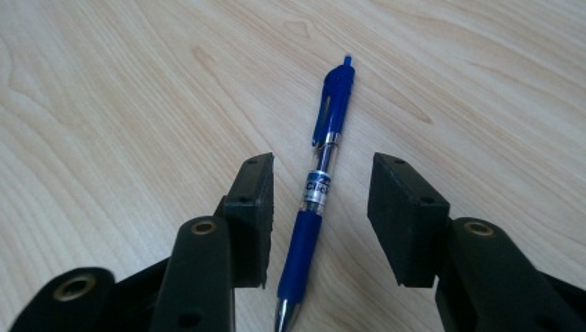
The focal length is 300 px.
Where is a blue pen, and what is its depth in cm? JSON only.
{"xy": [339, 80], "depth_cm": 16.4}
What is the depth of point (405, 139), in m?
0.157
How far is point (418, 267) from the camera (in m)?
0.077
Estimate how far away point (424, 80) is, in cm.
16.9
